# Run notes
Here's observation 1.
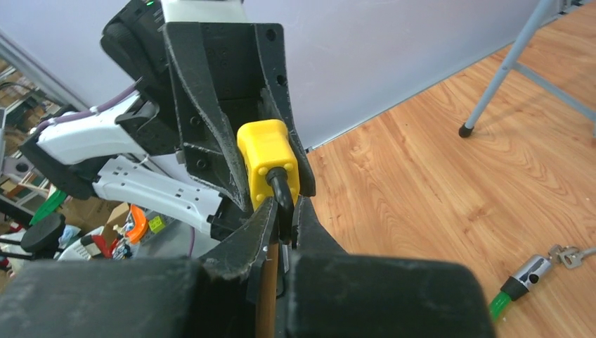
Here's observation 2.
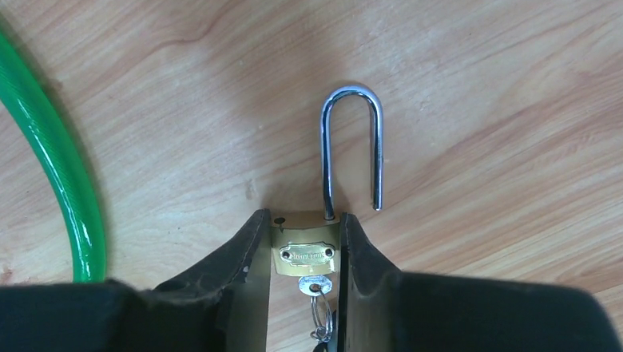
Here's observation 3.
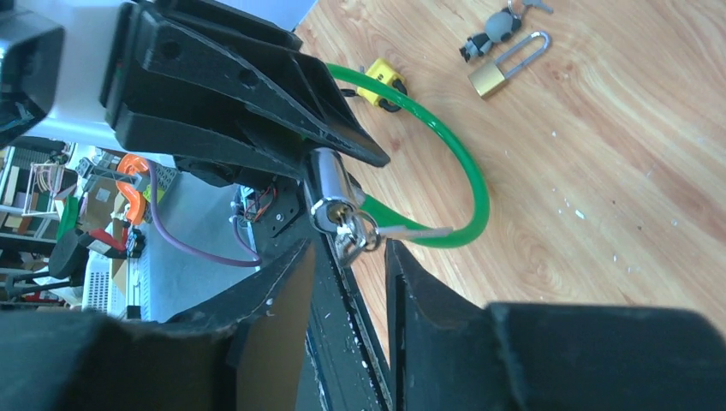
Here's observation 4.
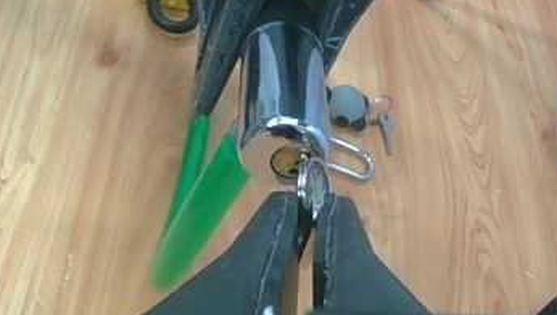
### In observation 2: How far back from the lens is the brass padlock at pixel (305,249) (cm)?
14.1 centimeters

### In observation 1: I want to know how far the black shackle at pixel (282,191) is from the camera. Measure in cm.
13.6 centimeters

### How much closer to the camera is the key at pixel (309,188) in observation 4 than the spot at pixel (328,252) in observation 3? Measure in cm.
28.8 centimeters

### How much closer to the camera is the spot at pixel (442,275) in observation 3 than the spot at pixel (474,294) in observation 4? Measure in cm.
9.3 centimeters

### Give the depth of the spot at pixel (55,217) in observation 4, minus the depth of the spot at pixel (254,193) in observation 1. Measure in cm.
19.2 centimeters

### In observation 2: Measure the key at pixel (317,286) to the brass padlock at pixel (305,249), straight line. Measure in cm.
2.6 centimeters

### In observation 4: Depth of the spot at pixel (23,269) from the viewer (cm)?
32.1 centimeters

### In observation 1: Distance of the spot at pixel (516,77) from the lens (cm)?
54.8 centimeters

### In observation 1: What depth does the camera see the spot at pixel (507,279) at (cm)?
35.6 centimeters

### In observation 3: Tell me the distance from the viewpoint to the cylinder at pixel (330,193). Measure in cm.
15.4 centimeters

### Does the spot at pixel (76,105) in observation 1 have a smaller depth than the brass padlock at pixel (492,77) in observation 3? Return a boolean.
false

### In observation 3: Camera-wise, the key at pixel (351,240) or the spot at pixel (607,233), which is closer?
the key at pixel (351,240)

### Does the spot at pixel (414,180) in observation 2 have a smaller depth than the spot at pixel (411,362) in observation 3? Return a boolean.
false

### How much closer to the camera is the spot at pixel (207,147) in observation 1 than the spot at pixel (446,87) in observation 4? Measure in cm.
32.8 centimeters

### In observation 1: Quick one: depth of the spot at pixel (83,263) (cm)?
3.4 centimeters

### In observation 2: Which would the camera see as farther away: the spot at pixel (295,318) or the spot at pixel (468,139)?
the spot at pixel (295,318)

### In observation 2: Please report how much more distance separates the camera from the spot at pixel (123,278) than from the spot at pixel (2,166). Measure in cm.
2.6 centimeters

